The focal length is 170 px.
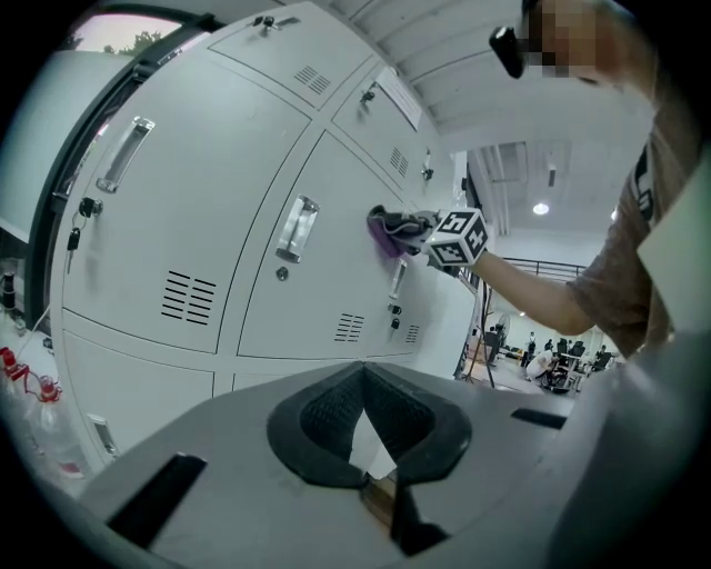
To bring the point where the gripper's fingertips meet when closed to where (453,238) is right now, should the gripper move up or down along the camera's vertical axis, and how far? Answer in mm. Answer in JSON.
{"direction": "up", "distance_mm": 122}

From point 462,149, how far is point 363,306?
1852 mm

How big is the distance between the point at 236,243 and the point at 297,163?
0.160 metres

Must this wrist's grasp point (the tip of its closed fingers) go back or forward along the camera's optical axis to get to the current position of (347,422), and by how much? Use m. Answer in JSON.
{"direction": "back", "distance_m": 0.030}

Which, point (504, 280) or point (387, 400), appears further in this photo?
point (504, 280)

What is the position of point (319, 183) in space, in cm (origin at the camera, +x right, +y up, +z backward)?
(-6.7, 17.4, -26.3)

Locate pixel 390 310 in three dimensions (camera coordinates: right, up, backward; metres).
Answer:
(0.087, -0.073, -0.440)

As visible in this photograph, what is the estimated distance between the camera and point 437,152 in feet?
1.766

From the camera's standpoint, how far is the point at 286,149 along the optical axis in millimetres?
214

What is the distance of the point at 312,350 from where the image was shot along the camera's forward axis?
0.985 ft

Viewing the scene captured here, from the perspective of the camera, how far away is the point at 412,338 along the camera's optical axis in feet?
1.803

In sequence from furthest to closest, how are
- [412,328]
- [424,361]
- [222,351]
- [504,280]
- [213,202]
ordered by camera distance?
[424,361]
[412,328]
[504,280]
[222,351]
[213,202]

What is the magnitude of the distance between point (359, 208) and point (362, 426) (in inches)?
24.57

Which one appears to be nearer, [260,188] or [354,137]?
[260,188]

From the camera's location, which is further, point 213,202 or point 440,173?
point 440,173

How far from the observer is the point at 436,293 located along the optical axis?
630 millimetres

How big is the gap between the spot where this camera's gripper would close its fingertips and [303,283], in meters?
0.198

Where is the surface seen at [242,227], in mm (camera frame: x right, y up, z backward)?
(-160, 78, -199)

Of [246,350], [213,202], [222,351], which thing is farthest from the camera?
[246,350]

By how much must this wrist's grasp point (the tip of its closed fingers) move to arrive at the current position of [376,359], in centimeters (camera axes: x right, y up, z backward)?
(4.1, -15.4, -32.1)

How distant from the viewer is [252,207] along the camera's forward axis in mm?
203

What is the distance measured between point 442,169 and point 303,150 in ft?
2.020

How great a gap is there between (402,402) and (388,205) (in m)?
0.404

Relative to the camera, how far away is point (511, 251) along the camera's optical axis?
503.2 centimetres

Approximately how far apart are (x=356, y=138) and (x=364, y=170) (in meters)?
0.076

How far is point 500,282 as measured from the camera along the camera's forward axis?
10.47 inches

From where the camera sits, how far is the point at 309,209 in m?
0.260
